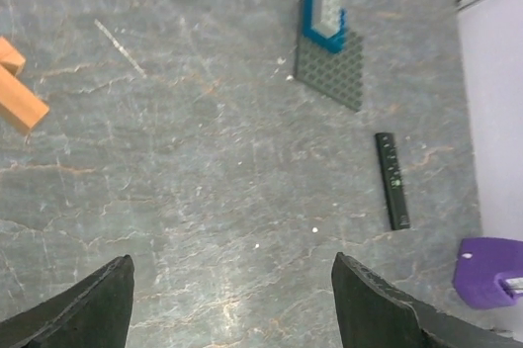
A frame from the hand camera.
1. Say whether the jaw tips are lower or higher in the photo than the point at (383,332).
The jaw tips are higher in the photo.
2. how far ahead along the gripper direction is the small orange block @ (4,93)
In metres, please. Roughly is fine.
About 0.21 metres.
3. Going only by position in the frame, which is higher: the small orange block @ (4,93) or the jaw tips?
The small orange block @ (4,93) is higher in the frame.
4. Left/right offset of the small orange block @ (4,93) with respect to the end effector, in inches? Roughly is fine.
Best guess: 7 inches to the left.
